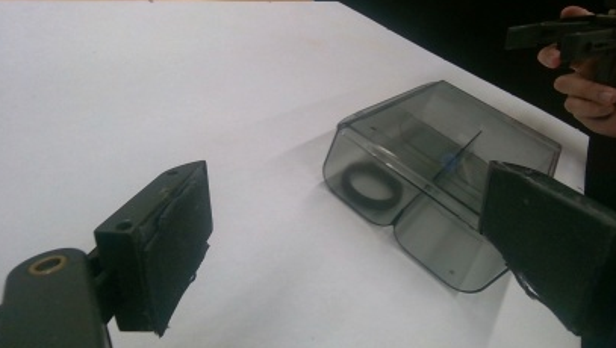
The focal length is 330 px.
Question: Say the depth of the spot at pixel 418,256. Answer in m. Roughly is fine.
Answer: 0.20 meters

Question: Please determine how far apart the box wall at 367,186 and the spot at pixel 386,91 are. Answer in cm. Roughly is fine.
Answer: 22 centimeters

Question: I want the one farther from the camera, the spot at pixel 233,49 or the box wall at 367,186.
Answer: the spot at pixel 233,49

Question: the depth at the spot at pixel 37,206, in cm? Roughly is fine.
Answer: 16 centimeters

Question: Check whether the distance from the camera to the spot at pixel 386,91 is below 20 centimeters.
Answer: nope

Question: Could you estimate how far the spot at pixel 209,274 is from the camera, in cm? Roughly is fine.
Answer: 16 centimeters

